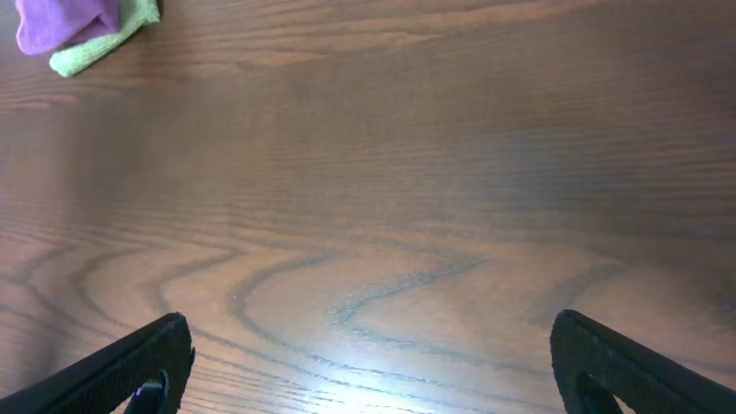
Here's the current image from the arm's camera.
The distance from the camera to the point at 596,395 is 8 cm.
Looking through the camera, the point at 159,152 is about 39 cm away.
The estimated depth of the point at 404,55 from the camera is 31 cm.
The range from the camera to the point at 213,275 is 33 cm.
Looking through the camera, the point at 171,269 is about 34 cm away.
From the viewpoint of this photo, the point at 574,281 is 23 cm away.
